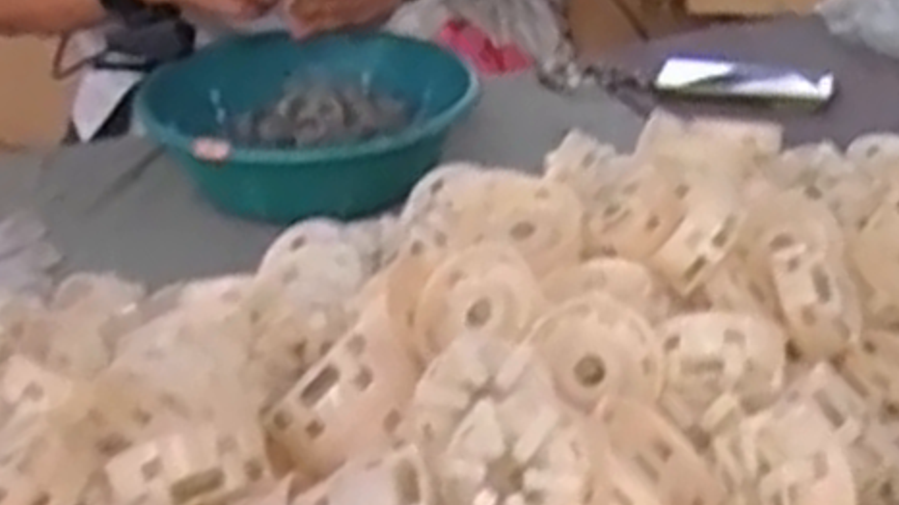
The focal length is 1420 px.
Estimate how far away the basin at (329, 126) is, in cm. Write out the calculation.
Opposite edges: (135, 103), (479, 96)
True span ≈ 27.8 cm
Apparent span = √((479 − 135)² + (103 − 96)²) = 344 px
Distance = focal length × true span ÷ apparent span = 1420 × 27.8 ÷ 344 = 114.8 cm
